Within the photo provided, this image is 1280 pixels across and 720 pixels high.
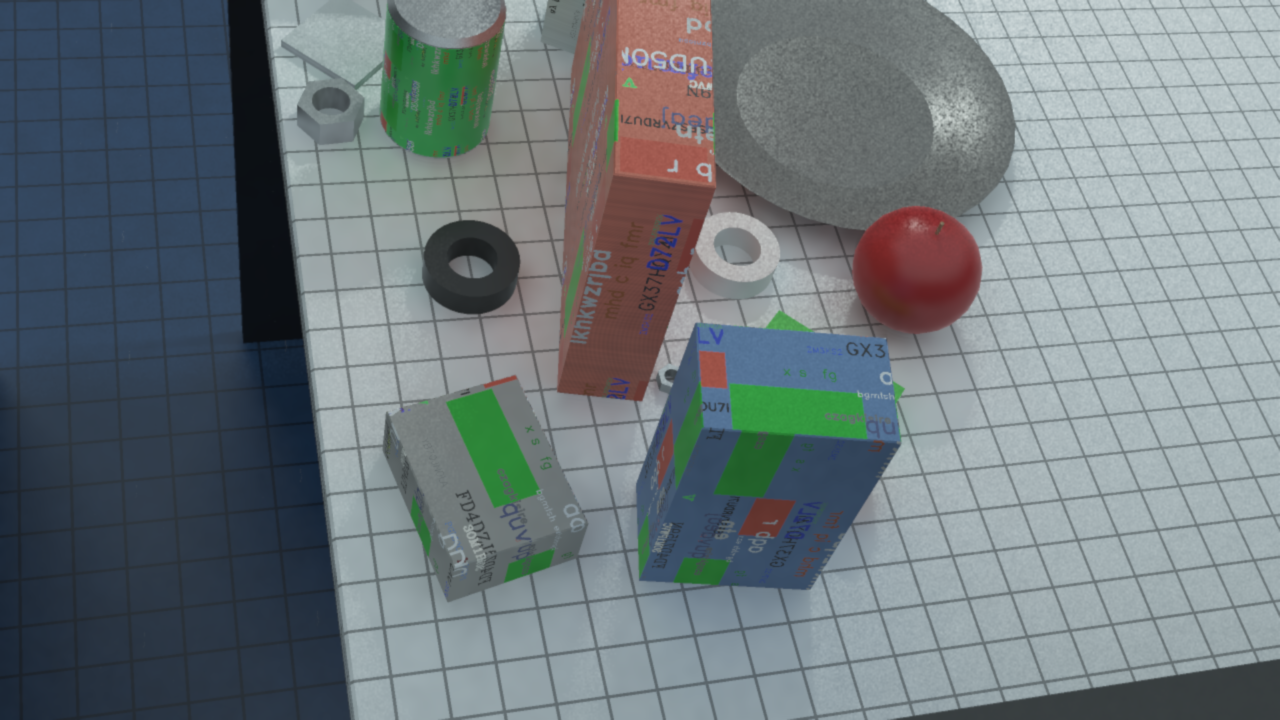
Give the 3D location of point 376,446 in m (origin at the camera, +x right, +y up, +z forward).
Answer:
(-0.154, -0.050, 0.904)

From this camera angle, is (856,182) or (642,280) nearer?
(642,280)

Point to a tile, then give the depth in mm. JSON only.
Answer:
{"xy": [340, 41], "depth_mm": 1068}

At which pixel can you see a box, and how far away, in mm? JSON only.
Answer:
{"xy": [483, 487], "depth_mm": 852}

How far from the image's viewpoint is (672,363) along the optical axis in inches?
38.43

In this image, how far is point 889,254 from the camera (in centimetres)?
97.3

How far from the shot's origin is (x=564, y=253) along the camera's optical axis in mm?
999

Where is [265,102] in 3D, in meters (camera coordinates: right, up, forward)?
(-0.394, 0.271, 1.632)

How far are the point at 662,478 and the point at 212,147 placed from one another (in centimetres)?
148.9

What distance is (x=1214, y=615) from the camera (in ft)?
3.102

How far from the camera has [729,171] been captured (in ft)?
3.423

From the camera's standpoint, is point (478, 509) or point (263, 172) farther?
point (263, 172)

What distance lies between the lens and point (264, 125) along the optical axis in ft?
5.448

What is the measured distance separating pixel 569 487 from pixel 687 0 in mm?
278

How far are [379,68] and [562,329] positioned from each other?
25.1cm

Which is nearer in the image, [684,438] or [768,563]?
[684,438]

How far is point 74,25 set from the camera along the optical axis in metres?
2.230

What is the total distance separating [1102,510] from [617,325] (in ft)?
1.099

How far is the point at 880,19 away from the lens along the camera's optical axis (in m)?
1.174
